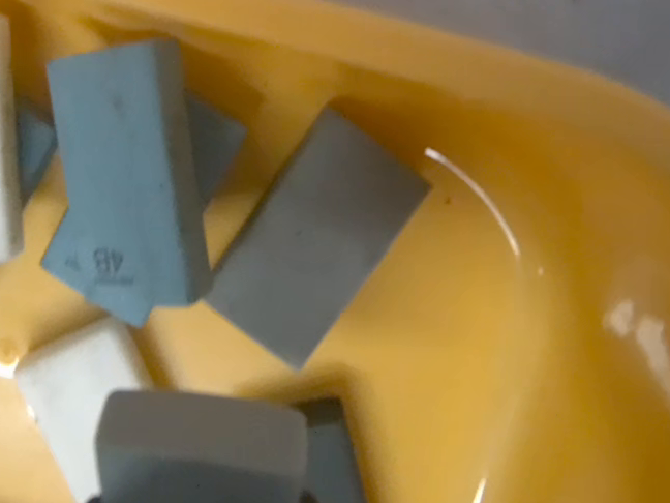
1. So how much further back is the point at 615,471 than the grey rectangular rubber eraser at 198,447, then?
5.0 cm.
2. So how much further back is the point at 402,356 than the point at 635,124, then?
7.4 cm.
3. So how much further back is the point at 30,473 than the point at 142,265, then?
3.4 cm.
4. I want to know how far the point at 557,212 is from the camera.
14.1 cm.
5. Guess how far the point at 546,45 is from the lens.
14.6 cm.
